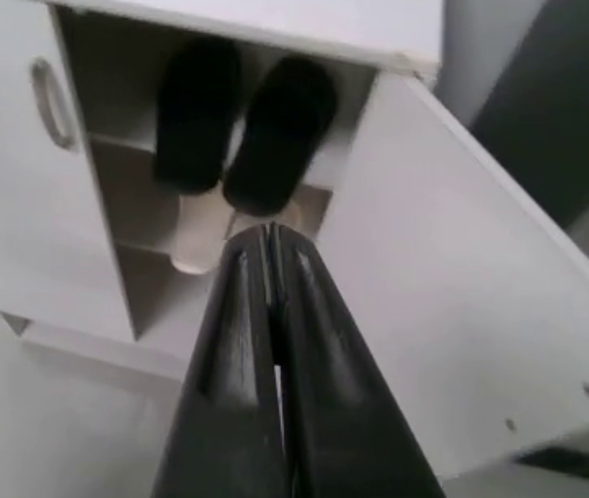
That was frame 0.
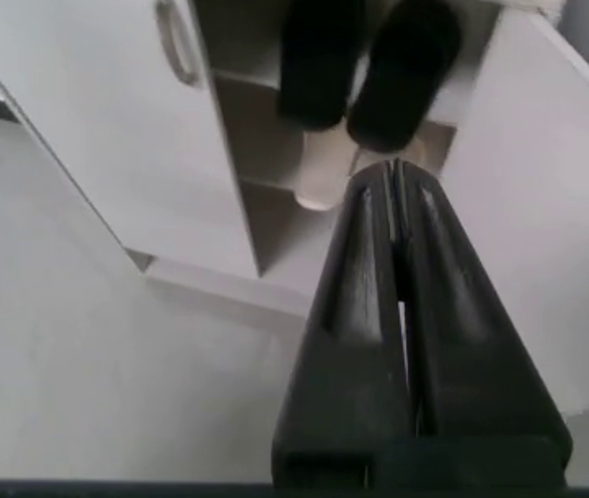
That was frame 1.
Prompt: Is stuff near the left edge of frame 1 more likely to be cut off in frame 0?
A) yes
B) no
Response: A) yes

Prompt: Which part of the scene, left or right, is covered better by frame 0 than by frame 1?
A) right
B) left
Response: A) right

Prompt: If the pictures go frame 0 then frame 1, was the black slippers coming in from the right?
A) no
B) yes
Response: A) no

